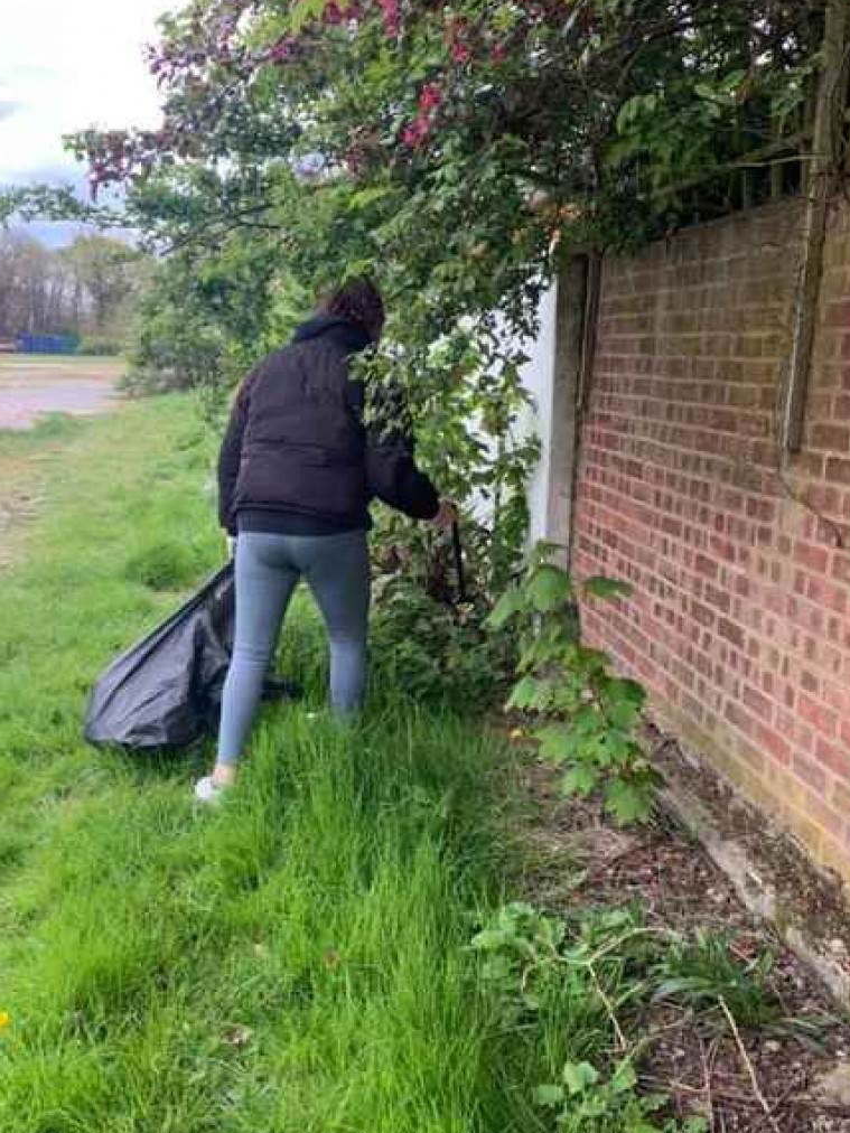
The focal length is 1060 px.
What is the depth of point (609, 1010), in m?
2.311
